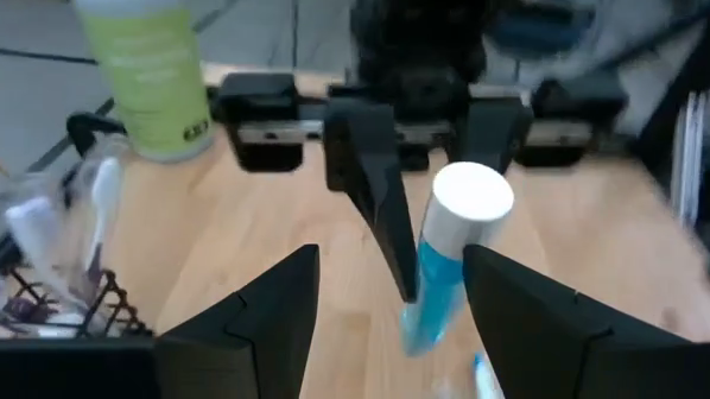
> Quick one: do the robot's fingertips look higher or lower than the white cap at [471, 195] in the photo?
In the photo, the robot's fingertips appear lower than the white cap at [471, 195].
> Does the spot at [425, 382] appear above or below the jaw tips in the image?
The spot at [425, 382] appears below the jaw tips in the image.
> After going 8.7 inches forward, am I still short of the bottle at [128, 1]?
Yes.
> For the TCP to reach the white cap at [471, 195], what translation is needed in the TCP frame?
Roughly 0.8 inches to the right, 0.7 inches up and 0.0 inches back.
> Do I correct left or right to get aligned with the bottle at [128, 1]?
That's left.
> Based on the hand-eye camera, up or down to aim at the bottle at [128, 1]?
Up, in the camera frame.
